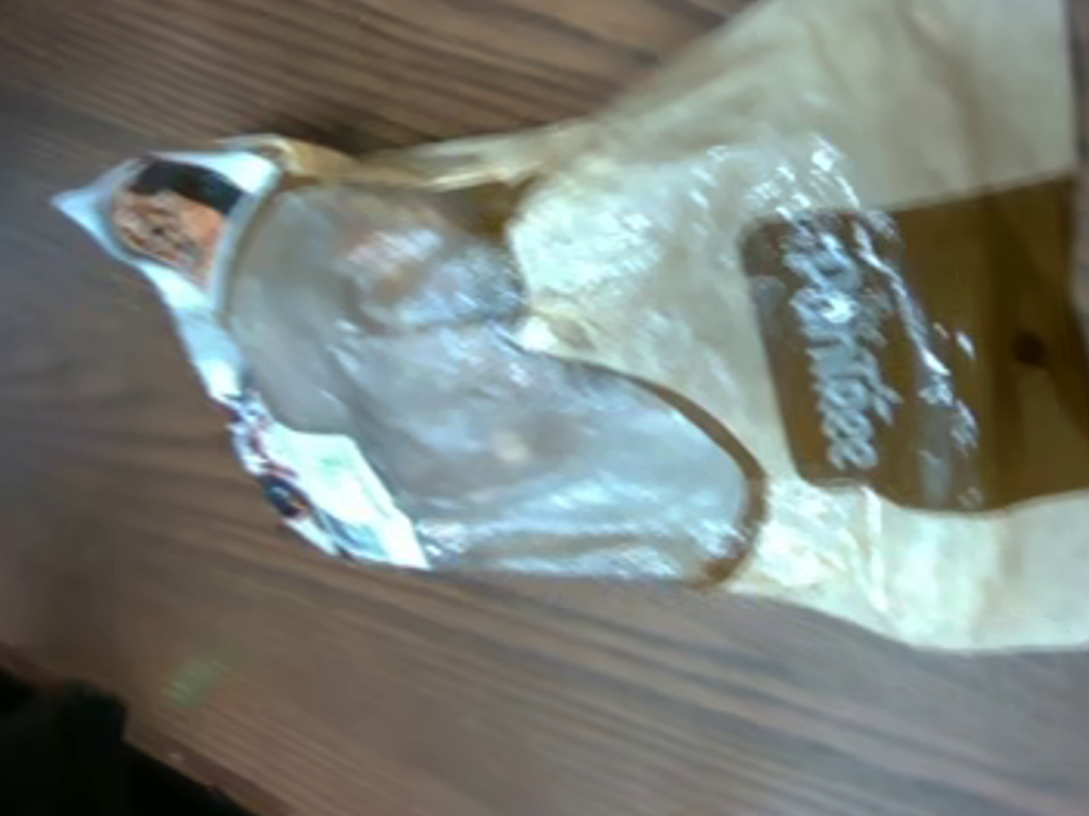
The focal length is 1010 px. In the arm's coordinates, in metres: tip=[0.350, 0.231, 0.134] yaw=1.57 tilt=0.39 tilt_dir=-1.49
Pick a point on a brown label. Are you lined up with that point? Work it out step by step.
Brown label: pixel (923, 339)
Spot straight below the gripper: (890, 294)
Gap right in the picture ≈ 0.007 m
Gap up in the picture ≈ -0.009 m
Picture right, in the arm's axes = (cos(yaw), sin(yaw)) = (cos(1.57), sin(1.57)) = (0.001, 1.000)
Picture up, in the arm's axes = (-sin(yaw), cos(yaw)) = (-1.000, 0.001)
Move = gap right × picture right + gap up × picture up = 0.007 × (0.001, 1.000) + (-0.009) × (-1.000, 0.001) = (0.009, 0.007) m
Goal = tip + move = (0.350, 0.231) + (0.009, 0.007) = (0.359, 0.238) m
Distance to move = √(0.009² + 0.007²) = 0.011 m
Lined up (within 0.02 m)? 0.011 < 0.02, so yes
